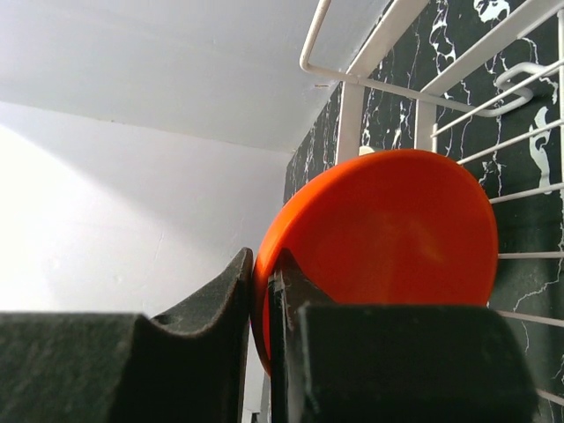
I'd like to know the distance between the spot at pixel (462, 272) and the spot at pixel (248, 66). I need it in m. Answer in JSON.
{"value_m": 0.592}
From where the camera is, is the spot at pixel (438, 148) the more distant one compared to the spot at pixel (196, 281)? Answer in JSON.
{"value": false}
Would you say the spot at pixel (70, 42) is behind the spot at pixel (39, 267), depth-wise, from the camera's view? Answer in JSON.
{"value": false}
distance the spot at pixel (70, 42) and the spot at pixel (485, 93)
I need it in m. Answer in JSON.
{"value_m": 0.725}
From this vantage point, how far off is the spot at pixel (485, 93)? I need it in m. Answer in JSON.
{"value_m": 0.247}
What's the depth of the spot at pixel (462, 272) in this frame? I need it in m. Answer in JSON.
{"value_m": 0.176}
